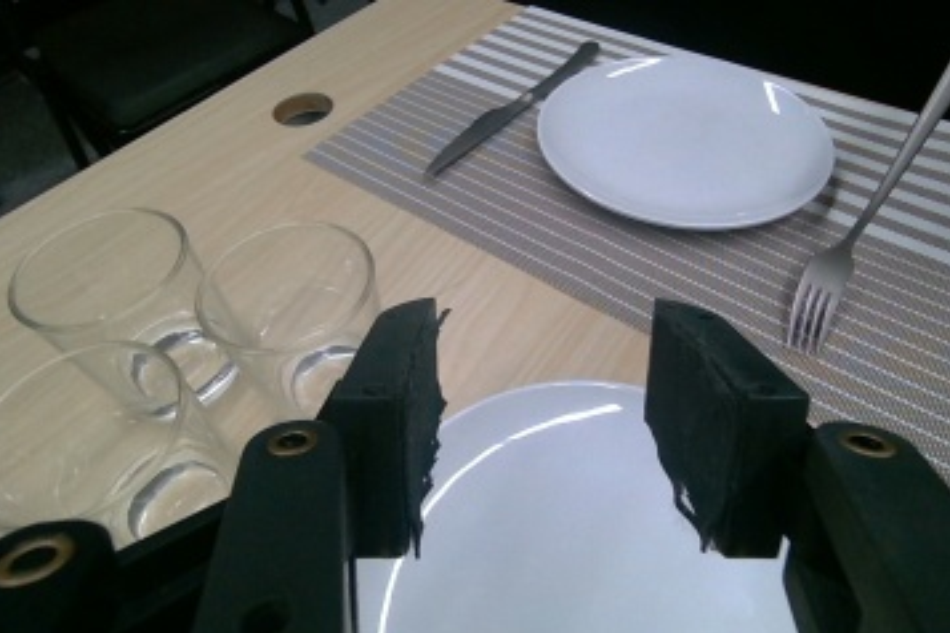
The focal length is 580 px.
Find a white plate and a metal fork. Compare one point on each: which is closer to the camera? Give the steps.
White plate: at (679, 139), depth ≈ 42.0 cm
Metal fork: at (828, 272), depth ≈ 34.1 cm
Depths: 34.1 < 42.0
Closer: metal fork
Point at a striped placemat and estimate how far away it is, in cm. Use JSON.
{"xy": [911, 376], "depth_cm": 29.8}
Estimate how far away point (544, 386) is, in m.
0.274
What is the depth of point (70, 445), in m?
0.236
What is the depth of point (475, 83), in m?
0.488
